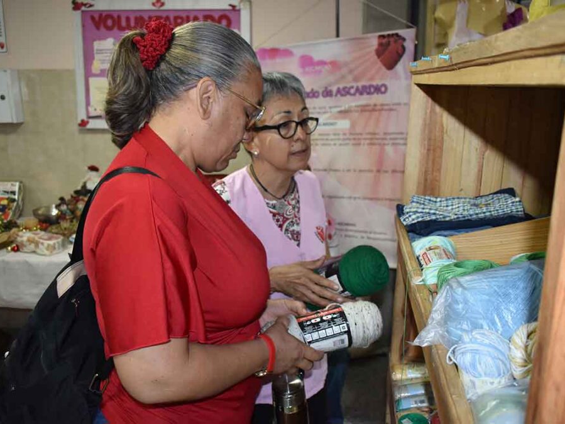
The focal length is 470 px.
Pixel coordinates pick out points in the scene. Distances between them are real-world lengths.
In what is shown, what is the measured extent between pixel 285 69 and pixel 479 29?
1071 mm

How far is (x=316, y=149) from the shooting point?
2675 mm

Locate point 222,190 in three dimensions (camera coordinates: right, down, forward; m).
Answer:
(-0.21, -0.07, 1.62)

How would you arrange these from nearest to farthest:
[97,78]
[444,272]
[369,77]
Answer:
[444,272] → [369,77] → [97,78]

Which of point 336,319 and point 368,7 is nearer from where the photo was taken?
point 336,319

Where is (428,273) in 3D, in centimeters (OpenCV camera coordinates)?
(27, 12, 87)

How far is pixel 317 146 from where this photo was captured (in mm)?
2671

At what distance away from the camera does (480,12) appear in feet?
6.25

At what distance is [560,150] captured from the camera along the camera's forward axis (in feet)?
1.21

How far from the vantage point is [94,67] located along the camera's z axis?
298cm

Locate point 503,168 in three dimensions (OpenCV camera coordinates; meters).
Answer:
(0.65, -0.13, 1.37)

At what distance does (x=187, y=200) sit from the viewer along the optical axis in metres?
0.88

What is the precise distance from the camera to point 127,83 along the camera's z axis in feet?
3.00

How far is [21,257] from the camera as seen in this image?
97.8 inches

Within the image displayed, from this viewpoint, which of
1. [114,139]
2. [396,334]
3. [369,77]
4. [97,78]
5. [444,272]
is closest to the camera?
[444,272]

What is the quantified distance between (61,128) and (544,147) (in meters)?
2.85

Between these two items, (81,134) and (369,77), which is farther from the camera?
(81,134)

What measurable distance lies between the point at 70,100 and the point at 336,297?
2536 millimetres

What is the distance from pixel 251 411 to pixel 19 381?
0.54 metres

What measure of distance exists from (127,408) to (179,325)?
324 millimetres

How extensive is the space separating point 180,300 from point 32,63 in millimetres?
2907

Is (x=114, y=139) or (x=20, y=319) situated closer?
(x=114, y=139)

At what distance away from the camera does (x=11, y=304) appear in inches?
99.4
